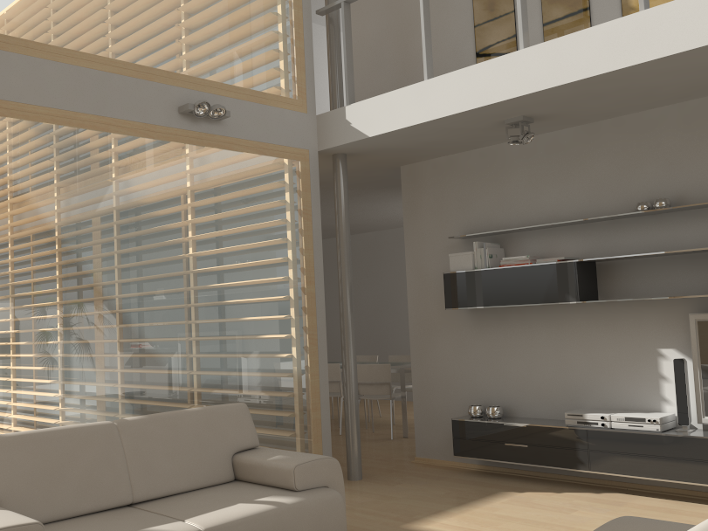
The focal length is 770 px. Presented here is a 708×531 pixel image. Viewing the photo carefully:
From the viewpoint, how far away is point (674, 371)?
5292 mm

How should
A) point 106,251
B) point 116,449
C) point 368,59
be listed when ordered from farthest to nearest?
point 368,59
point 106,251
point 116,449

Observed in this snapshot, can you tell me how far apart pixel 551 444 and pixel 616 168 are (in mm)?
2078

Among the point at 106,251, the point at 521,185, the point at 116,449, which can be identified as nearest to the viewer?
the point at 116,449

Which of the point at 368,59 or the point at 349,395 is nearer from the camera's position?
the point at 349,395

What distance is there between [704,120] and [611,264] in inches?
46.3

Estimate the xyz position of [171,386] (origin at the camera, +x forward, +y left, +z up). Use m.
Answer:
(5.19, 1.23, -0.81)

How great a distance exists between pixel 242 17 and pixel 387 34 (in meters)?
1.87

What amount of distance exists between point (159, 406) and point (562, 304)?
10.2 ft

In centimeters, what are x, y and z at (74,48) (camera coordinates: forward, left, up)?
(488, 178, 138)

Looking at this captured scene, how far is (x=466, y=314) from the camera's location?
665 centimetres

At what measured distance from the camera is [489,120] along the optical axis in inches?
222

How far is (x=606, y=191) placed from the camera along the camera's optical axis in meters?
5.79

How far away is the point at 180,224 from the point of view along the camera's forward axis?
5342mm

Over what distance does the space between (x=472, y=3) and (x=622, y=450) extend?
151 inches

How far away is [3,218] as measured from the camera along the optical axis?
4469 mm

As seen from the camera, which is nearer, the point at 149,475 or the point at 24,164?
the point at 149,475

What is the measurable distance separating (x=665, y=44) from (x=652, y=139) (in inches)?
49.9

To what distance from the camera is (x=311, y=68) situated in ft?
20.9

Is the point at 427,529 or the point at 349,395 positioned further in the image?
the point at 349,395

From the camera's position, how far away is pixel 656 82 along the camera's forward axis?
16.1 feet

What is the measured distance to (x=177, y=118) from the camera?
5.39 meters

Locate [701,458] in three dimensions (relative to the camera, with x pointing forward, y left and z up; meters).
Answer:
(5.01, -2.22, -1.23)
